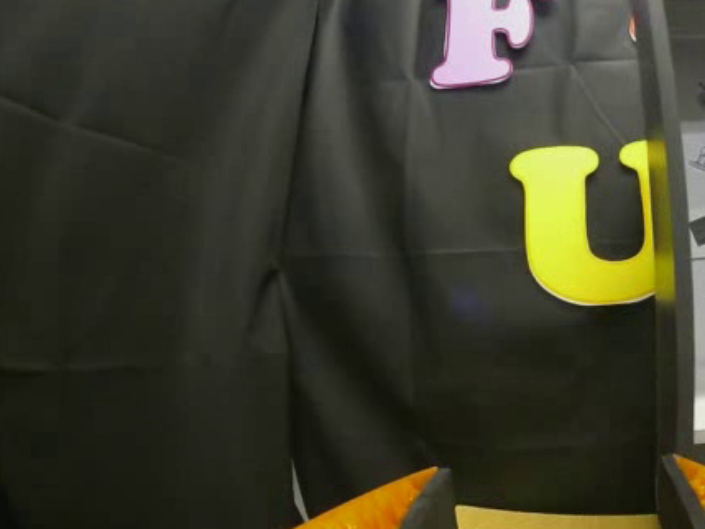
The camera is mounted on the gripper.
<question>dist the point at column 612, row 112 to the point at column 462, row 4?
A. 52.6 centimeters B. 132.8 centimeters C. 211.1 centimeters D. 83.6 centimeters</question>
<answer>A</answer>
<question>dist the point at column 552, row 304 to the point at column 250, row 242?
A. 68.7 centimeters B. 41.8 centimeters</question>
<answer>A</answer>
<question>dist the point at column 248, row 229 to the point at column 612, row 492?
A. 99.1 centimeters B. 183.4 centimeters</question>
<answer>A</answer>
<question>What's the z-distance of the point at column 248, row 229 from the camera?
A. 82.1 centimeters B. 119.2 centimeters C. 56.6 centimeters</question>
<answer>B</answer>
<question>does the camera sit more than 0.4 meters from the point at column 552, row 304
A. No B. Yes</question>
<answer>B</answer>
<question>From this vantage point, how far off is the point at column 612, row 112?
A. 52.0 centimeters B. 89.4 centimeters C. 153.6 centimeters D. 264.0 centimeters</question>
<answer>B</answer>
